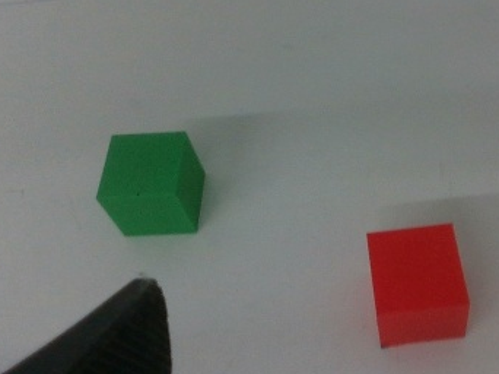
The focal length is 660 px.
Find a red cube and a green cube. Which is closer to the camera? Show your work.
Red cube: at (420, 288), depth ≈ 35.3 cm
Green cube: at (151, 186), depth ≈ 41.1 cm
Comparison: 35.3 < 41.1
Closer: red cube
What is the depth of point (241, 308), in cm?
41.1
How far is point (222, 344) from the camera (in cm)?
39.9
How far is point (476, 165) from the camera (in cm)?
45.7
